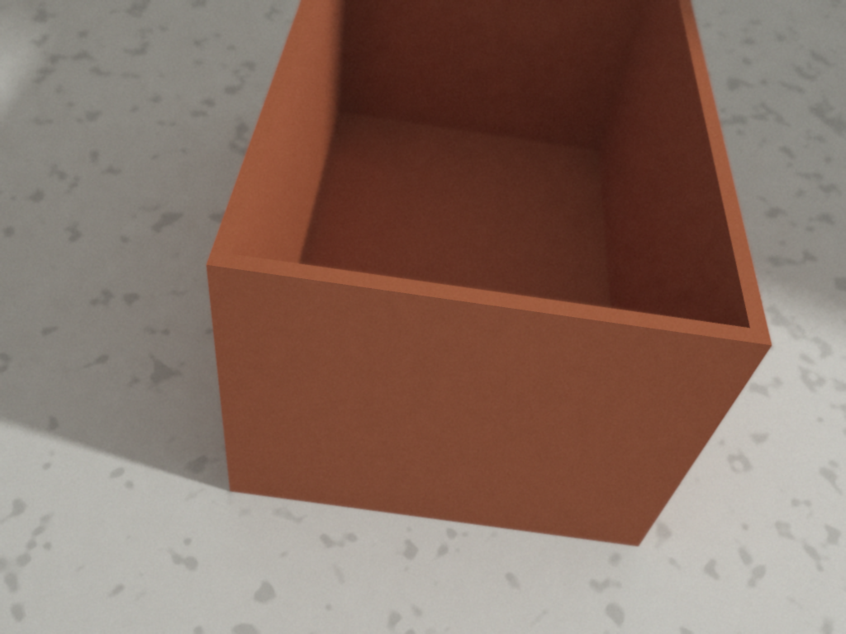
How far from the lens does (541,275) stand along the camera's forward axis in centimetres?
27.4

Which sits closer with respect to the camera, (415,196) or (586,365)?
(586,365)

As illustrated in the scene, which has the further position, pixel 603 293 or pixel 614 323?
pixel 603 293

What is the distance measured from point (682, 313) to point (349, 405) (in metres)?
0.079

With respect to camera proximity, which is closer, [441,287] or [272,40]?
[441,287]

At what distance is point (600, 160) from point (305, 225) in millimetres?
116

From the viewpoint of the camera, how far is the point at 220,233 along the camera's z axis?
0.527 feet

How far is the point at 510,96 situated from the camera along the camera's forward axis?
0.307m

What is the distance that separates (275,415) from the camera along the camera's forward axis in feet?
0.620

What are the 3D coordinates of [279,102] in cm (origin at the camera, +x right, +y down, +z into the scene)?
(-3.1, -4.7, 18.9)

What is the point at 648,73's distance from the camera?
26.2cm

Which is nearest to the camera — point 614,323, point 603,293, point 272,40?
point 614,323

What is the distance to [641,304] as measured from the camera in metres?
0.234

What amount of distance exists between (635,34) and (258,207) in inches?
6.45

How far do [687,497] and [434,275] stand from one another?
3.86 inches

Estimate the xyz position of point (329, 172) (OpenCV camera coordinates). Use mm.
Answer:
(-32, -49, 295)

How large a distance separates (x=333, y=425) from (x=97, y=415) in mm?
74

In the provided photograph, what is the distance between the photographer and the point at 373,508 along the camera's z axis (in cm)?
21.6

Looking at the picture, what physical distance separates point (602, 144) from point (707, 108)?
0.109m

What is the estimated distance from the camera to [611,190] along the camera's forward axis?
289 millimetres

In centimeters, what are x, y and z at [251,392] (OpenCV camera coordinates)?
(-3.6, 1.6, 18.3)

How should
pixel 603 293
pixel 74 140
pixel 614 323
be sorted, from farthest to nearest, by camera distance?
1. pixel 74 140
2. pixel 603 293
3. pixel 614 323

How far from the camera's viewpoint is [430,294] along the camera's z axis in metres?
0.157
